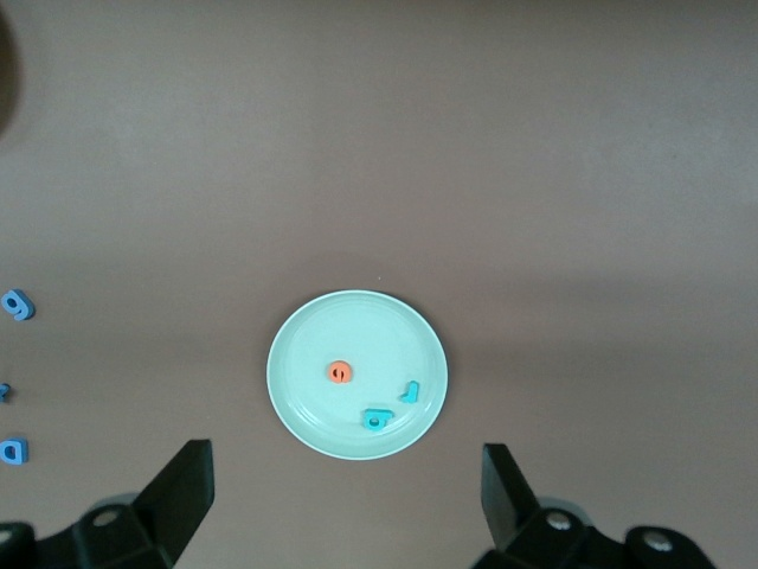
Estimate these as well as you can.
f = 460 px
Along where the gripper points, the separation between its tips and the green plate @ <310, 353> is 351 mm.
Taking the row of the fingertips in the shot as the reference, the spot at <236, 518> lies below it.
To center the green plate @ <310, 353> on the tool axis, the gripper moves 66 mm to the left and 57 mm down.
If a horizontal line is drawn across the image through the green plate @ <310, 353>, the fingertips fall below it.
